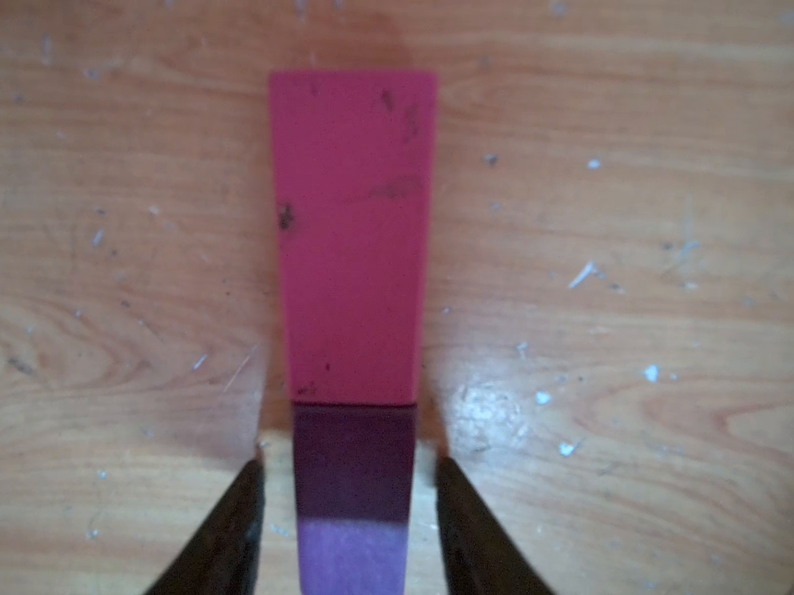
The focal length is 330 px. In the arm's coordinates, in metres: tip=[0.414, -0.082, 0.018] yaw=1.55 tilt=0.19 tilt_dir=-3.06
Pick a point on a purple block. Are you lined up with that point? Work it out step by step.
Purple block: pixel (352, 494)
Spot straight below the gripper: (350, 475)
Error right in the image ~ 0.001 m
Error up in the image ~ 0.009 m (measured parallel to the ground, though from here the point appears below the landing spot)
Image right, in the arm's axes = (cos(yaw), sin(yaw)) = (cos(1.55), sin(1.55)) = (0.021, 1.000)
Image up, in the arm's axes = (-sin(yaw), cos(yaw)) = (-1.000, 0.021)
Move = error right * image right + error up * image up = 0.001 * (0.021, 1.000) + 0.009 * (-1.000, 0.021) = (-0.009, 0.001) m
Target = tip + move = (0.414, -0.082) + (-0.009, 0.001) = (0.405, -0.081) m
Length of the move = sqrt((-0.009)**2 + 0.001**2) = 0.009 m
Lined up (within 0.02 m)? 0.009 < 0.02, so yes
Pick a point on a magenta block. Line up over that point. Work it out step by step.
Magenta block: pixel (352, 231)
Spot straight below the gripper: (350, 475)
Error right in the image ~ 0.001 m
Error up in the image ~ 0.067 m
Image right, in the arm's axes = (cos(yaw), sin(yaw)) = (cos(1.55), sin(1.55)) = (0.021, 1.000)
Image up, in the arm's axes = (-sin(yaw), cos(yaw)) = (-1.000, 0.021)
Move = error right * image right + error up * image up = 0.001 * (0.021, 1.000) + 0.067 * (-1.000, 0.021) = (-0.067, 0.002) m
Target = tip + move = (0.414, -0.082) + (-0.067, 0.002) = (0.347, -0.080) m
Length of the move = sqrt((-0.067)**2 + 0.002**2) = 0.067 m
Lined up already (within 0.02 m)? 0.067 >= 0.02, so no
